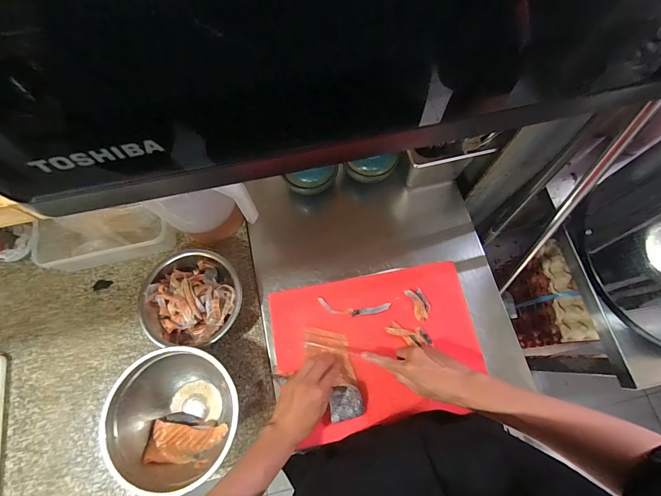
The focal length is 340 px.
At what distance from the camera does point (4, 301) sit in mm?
704

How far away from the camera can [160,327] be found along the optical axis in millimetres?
658

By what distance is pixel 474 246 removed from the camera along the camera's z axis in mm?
733

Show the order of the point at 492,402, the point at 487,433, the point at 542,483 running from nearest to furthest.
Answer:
the point at 542,483, the point at 487,433, the point at 492,402

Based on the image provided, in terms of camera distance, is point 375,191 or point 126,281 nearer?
point 126,281

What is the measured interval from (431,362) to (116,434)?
52.2 centimetres

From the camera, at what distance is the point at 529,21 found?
46.8 centimetres

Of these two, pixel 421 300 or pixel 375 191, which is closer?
pixel 421 300

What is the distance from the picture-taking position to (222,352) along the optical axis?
2.200ft

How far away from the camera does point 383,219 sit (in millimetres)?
861

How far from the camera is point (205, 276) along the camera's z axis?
2.211 ft

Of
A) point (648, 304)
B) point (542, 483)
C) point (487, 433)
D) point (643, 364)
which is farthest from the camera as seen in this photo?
point (643, 364)

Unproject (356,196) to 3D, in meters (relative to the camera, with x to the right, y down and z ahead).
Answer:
(0.065, -0.129, 0.843)

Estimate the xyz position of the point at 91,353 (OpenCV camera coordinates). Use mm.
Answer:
(-476, 210, 678)

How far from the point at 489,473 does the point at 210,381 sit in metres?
0.494

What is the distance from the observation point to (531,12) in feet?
1.510

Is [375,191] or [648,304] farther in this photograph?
[375,191]

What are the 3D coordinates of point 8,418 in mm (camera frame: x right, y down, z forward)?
(-608, 323, 643)

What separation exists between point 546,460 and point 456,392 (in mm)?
182

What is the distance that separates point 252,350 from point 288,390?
146 millimetres

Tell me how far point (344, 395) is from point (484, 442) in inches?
11.18

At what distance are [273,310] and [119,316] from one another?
1.075ft

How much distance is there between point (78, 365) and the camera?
67.0 centimetres
